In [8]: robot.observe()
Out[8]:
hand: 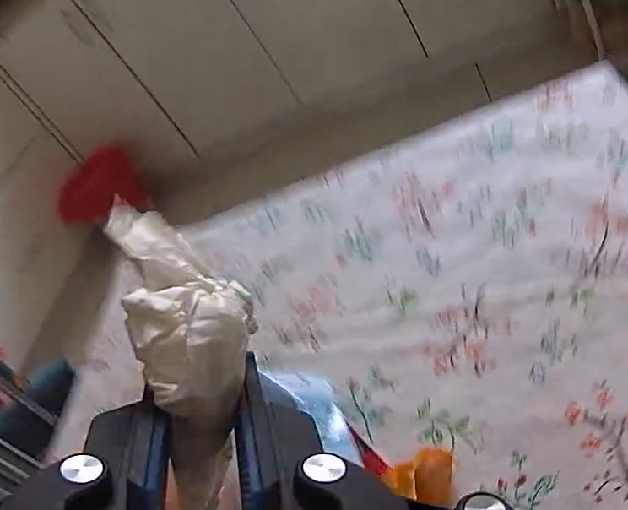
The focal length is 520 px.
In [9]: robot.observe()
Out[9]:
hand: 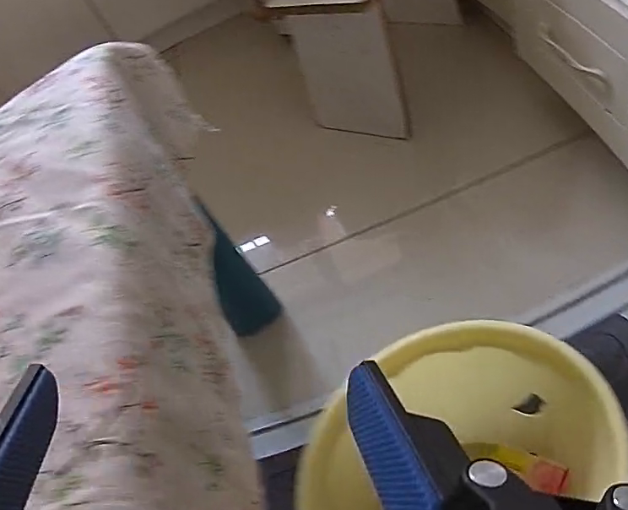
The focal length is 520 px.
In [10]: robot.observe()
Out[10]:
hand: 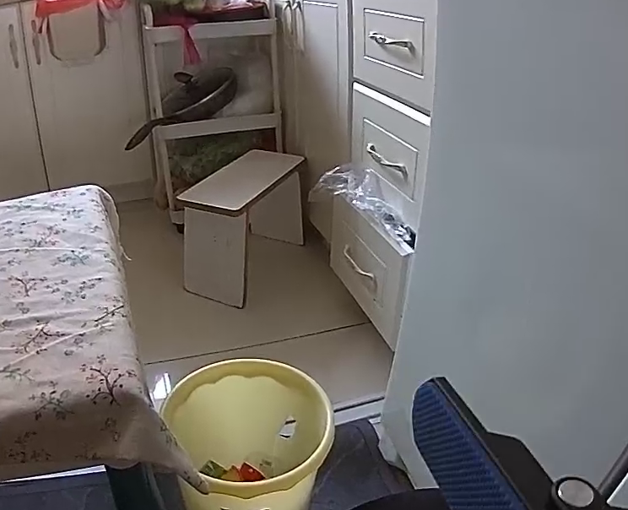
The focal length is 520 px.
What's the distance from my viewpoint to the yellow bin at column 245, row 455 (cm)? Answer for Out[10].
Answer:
About 70 cm
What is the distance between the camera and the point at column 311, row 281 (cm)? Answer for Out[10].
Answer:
About 130 cm
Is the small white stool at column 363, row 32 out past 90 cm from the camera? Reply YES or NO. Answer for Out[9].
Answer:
NO
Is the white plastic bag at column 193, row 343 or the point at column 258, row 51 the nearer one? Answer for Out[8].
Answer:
The white plastic bag at column 193, row 343
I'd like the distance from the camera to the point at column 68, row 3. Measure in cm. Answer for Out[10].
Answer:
About 115 cm
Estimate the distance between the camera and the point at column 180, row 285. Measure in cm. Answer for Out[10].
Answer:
About 127 cm
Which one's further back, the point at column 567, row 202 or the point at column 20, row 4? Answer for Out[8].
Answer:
The point at column 20, row 4
